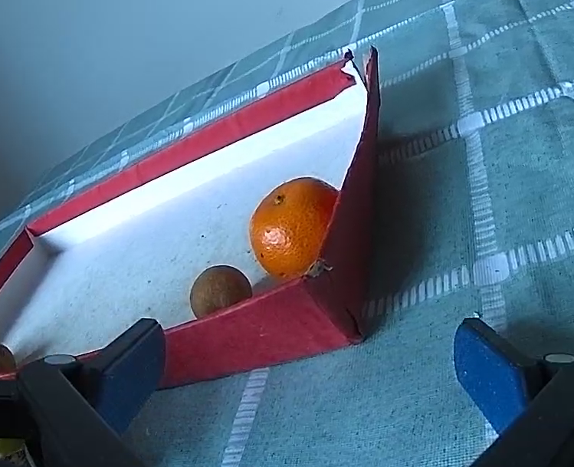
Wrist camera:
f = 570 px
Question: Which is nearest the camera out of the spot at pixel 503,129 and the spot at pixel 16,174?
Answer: The spot at pixel 503,129.

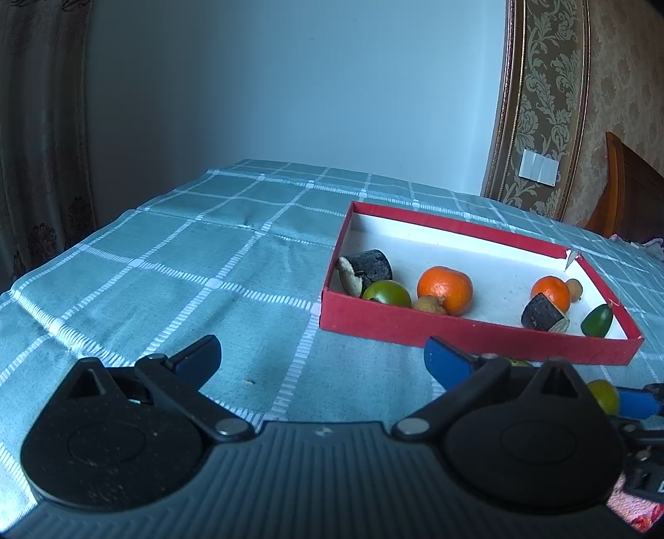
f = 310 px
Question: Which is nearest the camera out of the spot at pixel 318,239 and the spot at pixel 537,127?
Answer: The spot at pixel 318,239.

